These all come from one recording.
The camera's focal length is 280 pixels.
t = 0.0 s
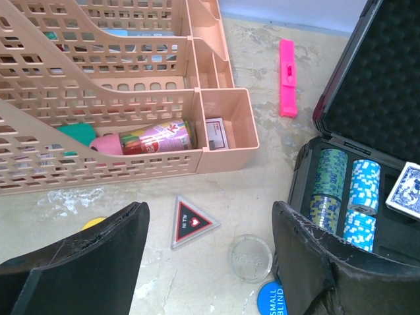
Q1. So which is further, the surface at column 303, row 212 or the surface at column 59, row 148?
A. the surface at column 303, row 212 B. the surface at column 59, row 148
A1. A

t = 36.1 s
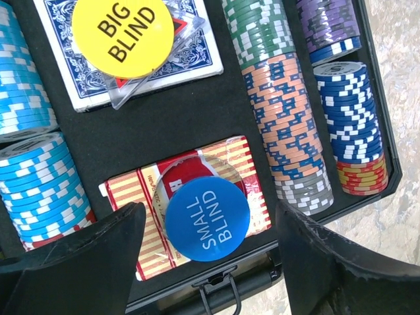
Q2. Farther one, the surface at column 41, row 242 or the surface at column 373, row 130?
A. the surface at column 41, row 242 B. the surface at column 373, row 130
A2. B

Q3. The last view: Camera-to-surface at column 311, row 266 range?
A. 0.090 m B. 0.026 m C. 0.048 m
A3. A

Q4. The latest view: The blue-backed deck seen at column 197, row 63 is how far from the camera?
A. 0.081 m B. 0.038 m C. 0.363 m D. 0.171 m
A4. D

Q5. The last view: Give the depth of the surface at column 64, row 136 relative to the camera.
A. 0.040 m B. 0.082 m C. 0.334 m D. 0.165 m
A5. D

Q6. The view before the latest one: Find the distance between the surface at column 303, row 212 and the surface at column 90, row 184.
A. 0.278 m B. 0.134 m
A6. A

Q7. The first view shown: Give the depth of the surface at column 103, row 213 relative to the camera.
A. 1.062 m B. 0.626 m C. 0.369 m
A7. C

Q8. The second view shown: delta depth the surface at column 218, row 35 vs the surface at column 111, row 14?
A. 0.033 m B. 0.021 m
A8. A

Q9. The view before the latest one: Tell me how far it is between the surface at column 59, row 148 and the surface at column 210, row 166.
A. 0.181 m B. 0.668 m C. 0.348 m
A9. A

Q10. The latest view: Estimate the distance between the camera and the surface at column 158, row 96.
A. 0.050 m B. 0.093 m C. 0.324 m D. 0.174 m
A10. D

